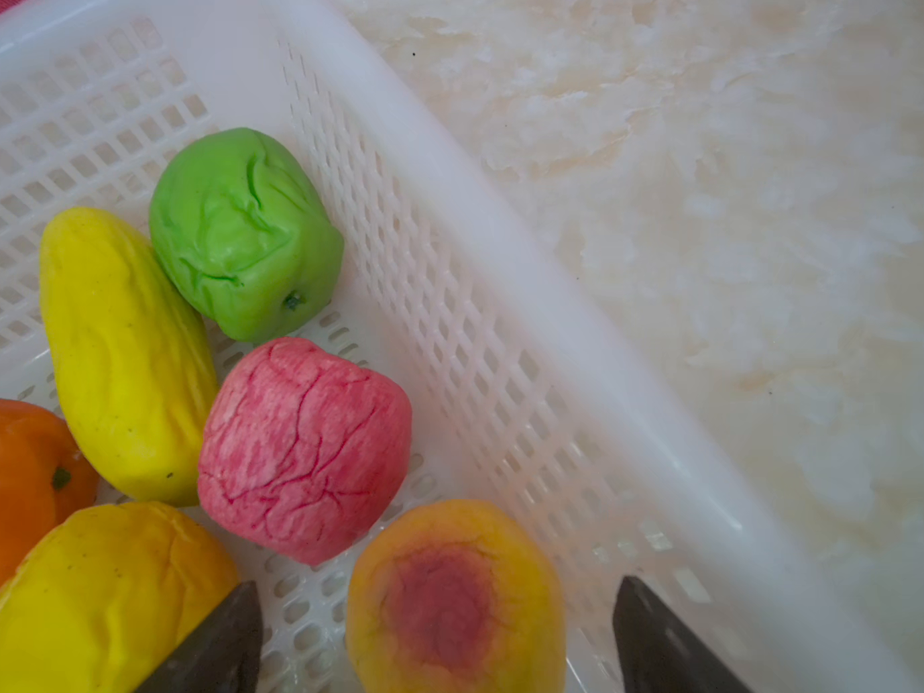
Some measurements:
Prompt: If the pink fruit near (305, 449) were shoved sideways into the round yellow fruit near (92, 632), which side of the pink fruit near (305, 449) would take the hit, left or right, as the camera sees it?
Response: left

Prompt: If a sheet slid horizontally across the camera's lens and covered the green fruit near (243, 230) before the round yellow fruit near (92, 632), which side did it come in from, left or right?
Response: right

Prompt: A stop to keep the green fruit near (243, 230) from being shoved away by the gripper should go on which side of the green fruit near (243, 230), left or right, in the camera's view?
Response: left

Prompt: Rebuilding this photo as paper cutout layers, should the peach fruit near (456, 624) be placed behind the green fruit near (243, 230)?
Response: no

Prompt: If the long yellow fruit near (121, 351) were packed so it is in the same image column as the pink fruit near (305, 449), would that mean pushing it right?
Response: yes

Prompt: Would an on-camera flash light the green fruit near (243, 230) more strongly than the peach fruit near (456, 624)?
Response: no

